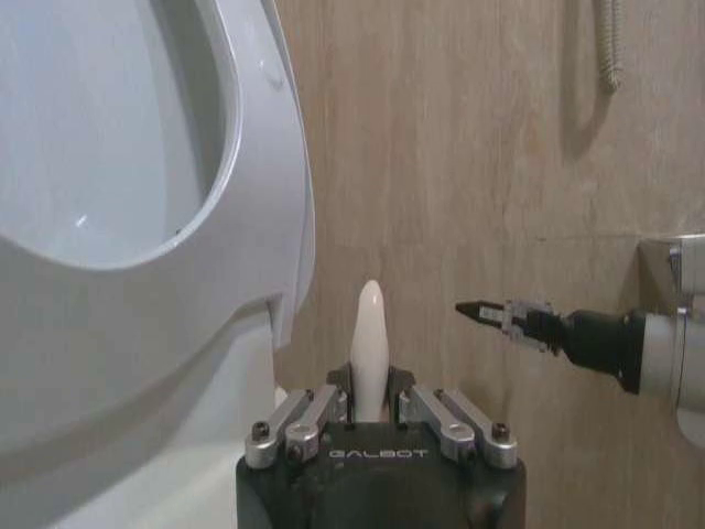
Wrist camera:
Prompt: In this picture, how far from the camera is the spot at (367, 377)? Roughly is fine. Write numbers in words.
Response: Twenty centimetres.

Prompt: Camera distance of the spot at (167, 105)? Roughly is fine. Write numbers in words.
Response: Twenty-six centimetres.

Prompt: When you look at this picture and think about how far things are from the camera, which would you say is nearer, the spot at (322, 416) or the spot at (676, 93)?
Response: The spot at (322, 416).

Prompt: Tell me the distance from the viewpoint to the spot at (239, 99). Roughly is fine. Write numbers in words.
Response: Twenty-six centimetres.

Prompt: How far does the camera sit from the spot at (506, 285)? Roughly is fine. Write numbers in words.
Response: Fifty-five centimetres.

